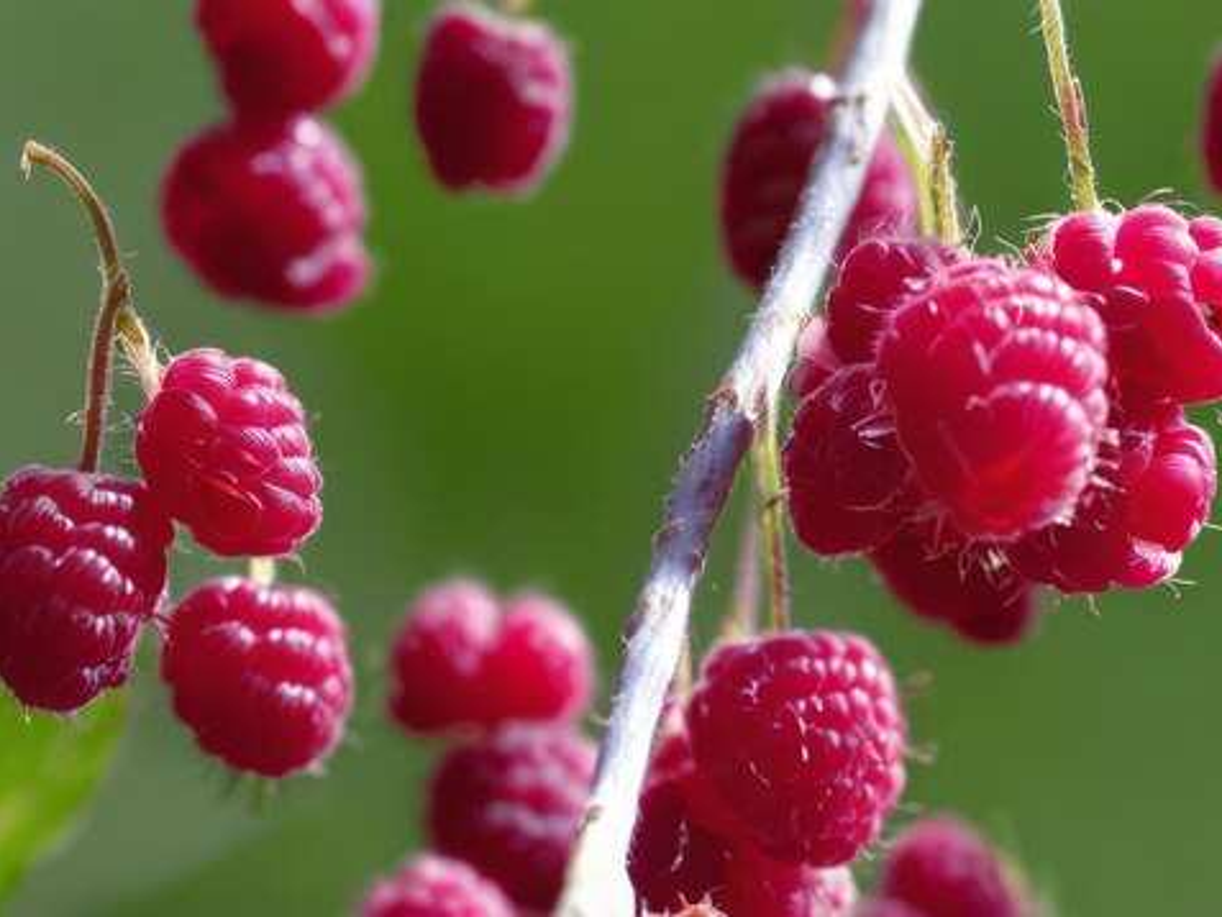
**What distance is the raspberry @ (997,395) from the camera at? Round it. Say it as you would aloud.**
twenty-eight centimetres

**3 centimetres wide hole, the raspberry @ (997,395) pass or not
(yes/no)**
yes

